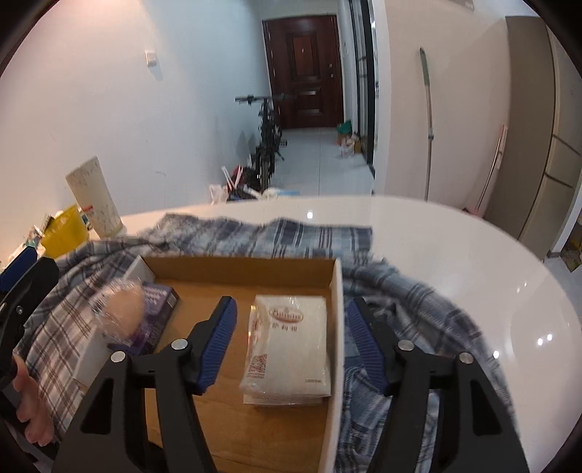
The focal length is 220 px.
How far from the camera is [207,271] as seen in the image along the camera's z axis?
0.235m

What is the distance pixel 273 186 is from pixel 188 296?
1.908 meters

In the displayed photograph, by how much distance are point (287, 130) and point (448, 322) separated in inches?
164.10

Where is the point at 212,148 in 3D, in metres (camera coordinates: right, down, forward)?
(-0.617, -0.756, 1.611)

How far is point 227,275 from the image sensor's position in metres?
0.233

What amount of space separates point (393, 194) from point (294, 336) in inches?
56.97

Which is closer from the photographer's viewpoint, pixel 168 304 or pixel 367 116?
pixel 168 304

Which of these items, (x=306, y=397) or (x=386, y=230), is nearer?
(x=306, y=397)

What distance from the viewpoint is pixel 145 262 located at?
24.7 cm

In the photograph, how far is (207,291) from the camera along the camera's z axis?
23.8 cm

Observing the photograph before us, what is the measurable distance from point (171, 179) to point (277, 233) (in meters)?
1.158

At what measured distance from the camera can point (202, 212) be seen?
0.385 meters

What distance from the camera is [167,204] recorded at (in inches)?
44.70

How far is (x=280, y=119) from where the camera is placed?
353.6 centimetres

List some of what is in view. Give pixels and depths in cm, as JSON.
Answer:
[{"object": "worktop", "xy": [454, 254], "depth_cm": 24.7}, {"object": "white packet", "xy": [288, 345], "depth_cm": 13.2}, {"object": "cardboard box", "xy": [232, 263], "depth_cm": 22.2}]

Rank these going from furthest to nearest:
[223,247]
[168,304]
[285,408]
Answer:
1. [223,247]
2. [168,304]
3. [285,408]

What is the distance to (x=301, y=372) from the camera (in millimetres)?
119

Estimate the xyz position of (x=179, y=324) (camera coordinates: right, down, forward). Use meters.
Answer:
(-0.118, 0.086, 0.207)
